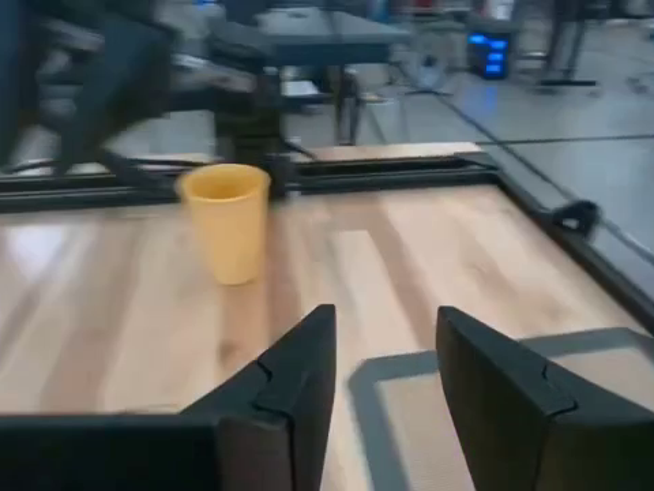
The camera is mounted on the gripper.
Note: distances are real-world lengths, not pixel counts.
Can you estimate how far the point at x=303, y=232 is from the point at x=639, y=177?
9.5 feet
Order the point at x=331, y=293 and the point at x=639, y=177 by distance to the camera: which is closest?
the point at x=331, y=293
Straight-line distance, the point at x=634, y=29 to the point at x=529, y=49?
4.2 feet
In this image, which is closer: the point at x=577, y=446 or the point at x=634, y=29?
the point at x=577, y=446
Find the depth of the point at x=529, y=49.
15.3 feet
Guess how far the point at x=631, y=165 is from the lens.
9.2 feet
